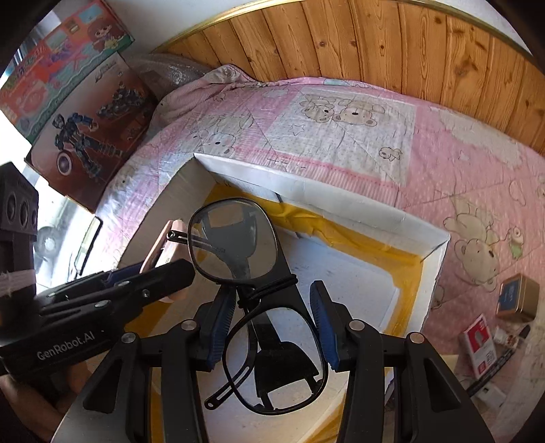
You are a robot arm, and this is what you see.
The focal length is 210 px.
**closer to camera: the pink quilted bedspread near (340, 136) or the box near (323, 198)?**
the box

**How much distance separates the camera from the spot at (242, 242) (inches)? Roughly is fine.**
around 5 inches

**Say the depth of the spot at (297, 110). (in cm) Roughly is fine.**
around 36 centimetres

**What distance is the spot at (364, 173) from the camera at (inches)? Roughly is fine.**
around 10 inches

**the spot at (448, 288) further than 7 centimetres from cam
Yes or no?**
yes

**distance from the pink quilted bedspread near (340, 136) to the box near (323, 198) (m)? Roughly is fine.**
around 0.22 metres

